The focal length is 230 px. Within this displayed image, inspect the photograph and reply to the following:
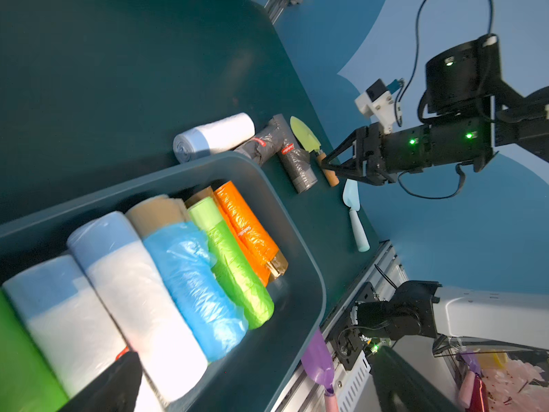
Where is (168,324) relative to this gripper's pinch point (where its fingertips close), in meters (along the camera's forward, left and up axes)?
(0.085, 0.078, -0.033)

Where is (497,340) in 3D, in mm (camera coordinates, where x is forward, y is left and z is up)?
(331, -304, -173)

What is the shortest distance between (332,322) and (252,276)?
0.25 metres

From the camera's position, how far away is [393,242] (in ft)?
2.34

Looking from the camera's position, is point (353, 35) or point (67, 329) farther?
point (353, 35)

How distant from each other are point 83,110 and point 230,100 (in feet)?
0.81

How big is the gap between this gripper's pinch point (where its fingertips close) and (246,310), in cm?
16.5

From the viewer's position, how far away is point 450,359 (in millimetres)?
713

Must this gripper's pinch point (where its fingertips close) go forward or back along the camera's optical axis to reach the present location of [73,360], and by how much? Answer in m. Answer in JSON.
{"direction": "forward", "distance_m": 0.041}

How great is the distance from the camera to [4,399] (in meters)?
0.11

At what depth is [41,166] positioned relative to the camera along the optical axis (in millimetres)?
220

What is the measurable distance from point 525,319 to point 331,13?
667 mm

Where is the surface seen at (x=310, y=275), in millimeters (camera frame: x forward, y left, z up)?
(343, -52, -98)

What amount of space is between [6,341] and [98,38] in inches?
14.12

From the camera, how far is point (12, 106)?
0.725 feet

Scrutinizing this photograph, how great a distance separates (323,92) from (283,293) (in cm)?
54.0

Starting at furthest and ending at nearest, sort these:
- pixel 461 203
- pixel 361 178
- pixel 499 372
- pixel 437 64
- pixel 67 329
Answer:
1. pixel 499 372
2. pixel 461 203
3. pixel 361 178
4. pixel 437 64
5. pixel 67 329

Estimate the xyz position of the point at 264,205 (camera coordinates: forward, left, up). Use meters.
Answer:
(0.346, 0.016, -0.002)

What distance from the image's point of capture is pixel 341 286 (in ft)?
1.62

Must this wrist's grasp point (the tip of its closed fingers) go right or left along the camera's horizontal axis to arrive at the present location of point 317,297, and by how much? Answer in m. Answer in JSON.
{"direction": "right", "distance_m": 0.069}

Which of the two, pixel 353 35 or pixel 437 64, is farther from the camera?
pixel 353 35

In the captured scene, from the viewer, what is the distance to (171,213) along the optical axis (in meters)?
0.21

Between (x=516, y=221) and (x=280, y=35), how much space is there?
0.71 m

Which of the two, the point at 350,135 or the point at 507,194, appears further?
the point at 507,194

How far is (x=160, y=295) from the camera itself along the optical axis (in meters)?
0.18

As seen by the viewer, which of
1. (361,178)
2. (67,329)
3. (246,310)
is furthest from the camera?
(361,178)

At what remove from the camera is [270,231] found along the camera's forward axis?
0.36 m
